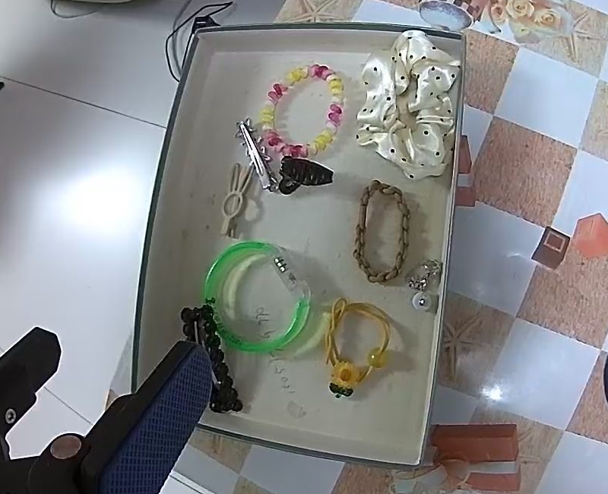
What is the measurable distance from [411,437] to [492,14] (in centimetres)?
32.5

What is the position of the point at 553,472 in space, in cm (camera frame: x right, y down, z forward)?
(16.5, 16.4, 26.8)

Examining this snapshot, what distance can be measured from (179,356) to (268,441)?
21.3 cm

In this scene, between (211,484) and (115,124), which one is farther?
(115,124)

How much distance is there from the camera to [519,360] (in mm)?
285

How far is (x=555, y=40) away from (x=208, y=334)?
1.116 ft

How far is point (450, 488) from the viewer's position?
28.7cm

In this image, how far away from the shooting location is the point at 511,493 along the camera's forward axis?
0.275m

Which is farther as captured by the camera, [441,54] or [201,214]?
[201,214]

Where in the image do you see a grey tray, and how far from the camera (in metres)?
(446, 226), 0.286 metres

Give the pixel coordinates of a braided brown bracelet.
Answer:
(381, 243)

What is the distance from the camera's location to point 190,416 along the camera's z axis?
0.109 metres

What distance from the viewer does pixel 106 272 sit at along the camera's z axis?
1070mm

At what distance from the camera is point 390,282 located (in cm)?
31.2

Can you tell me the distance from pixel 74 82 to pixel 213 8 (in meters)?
0.467

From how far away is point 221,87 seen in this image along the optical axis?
0.367 metres

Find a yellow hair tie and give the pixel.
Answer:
(354,341)

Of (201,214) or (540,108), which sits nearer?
(540,108)

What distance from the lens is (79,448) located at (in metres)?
0.080

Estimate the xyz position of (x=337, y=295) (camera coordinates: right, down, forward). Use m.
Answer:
(0.023, 0.033, 0.320)
